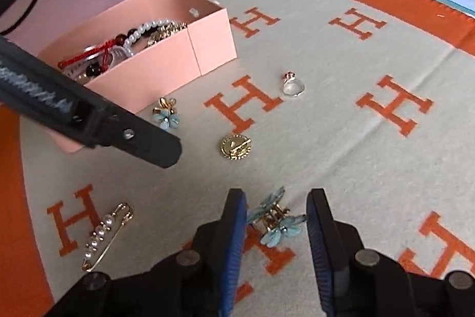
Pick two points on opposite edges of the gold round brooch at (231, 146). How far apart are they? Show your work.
Physical span ≈ 2.1 cm
Edges: (219, 146), (251, 146)
Span in pixels = 251 − 219 = 32 px
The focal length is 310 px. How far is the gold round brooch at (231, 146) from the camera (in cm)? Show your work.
Depth = focal length × physical span / span in pixels = 310 × 2.1 / 32 = 20.3 cm
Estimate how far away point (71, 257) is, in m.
0.153
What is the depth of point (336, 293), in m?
0.069
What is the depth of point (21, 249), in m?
0.154
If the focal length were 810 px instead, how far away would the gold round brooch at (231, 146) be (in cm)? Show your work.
Depth = focal length × physical span / span in pixels = 810 × 2.1 / 32 = 53.2 cm
